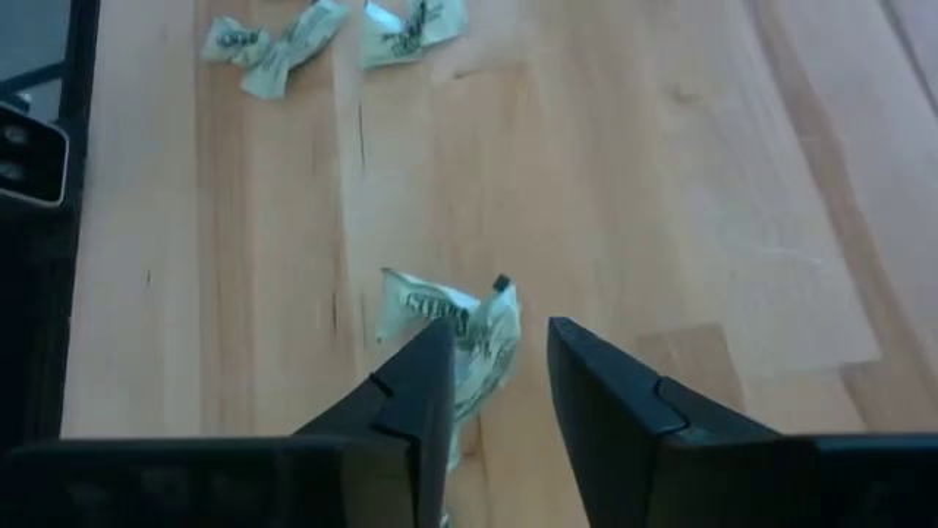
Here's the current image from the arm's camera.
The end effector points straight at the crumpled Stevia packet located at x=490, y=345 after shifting 0.1 inches to the left and 1.1 inches down.
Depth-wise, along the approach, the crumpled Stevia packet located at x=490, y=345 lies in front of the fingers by 1.8 inches.
